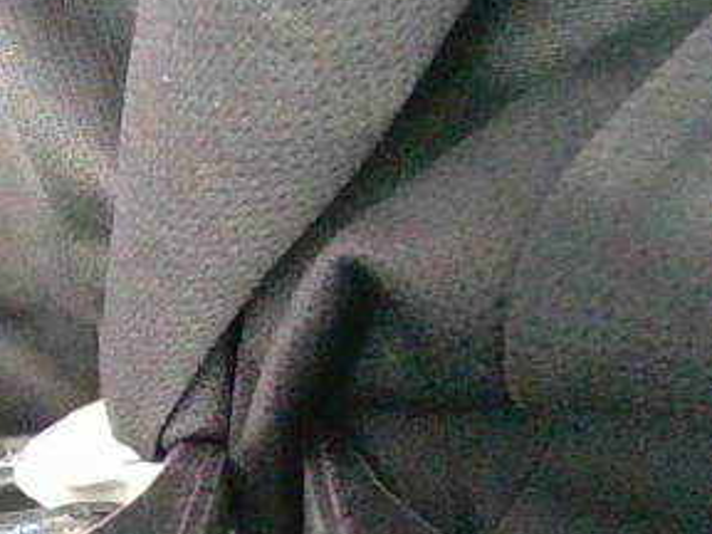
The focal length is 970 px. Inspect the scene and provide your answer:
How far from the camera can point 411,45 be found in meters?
0.094

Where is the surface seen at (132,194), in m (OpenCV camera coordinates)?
(-0.027, -0.009, 0.116)

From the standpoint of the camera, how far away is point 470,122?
10.6 cm

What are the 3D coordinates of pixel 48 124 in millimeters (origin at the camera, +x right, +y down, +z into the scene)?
(-49, -22, 150)

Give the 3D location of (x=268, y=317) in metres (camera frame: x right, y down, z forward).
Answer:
(-0.011, 0.006, 0.118)

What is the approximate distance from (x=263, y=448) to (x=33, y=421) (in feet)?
0.330

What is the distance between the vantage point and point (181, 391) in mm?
124

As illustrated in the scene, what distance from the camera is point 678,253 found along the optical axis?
9.2 cm

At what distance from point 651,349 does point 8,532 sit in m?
0.100

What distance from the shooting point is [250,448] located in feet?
0.401

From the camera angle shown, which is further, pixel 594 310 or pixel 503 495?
pixel 503 495

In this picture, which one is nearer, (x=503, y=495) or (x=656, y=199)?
(x=656, y=199)

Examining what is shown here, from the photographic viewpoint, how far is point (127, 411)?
0.431 feet

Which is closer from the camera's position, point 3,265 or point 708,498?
point 708,498

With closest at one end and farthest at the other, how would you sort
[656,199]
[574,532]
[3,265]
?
[656,199]
[574,532]
[3,265]

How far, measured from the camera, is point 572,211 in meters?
0.098

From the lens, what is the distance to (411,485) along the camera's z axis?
4.97 inches

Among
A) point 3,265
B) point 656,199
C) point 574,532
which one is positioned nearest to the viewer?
point 656,199

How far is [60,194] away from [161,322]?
0.053m

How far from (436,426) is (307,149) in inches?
1.65

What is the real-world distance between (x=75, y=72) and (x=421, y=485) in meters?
0.079

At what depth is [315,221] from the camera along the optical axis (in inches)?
4.35
